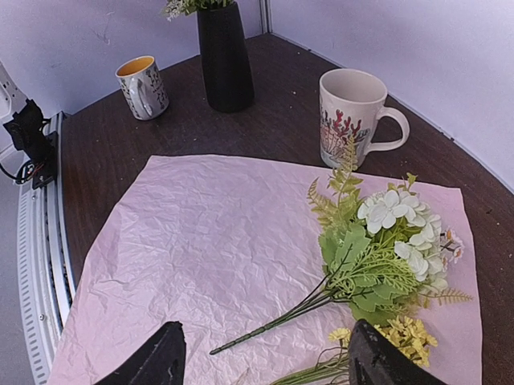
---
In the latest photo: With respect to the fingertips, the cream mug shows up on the right side of the frame.
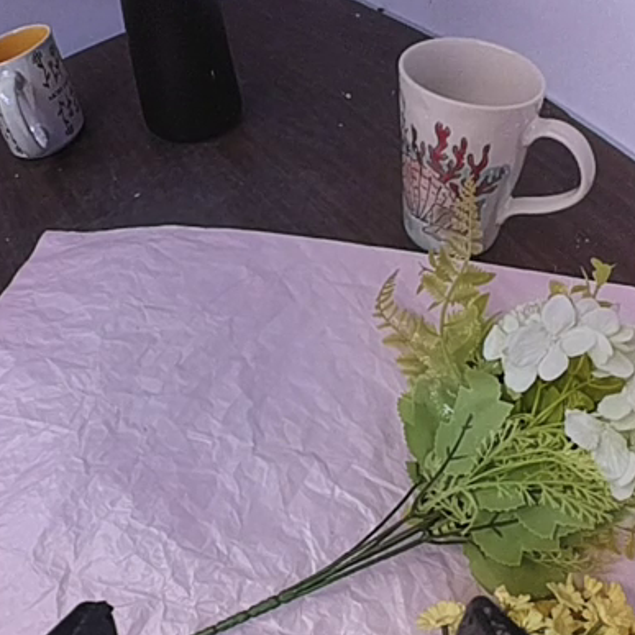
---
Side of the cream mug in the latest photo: right.
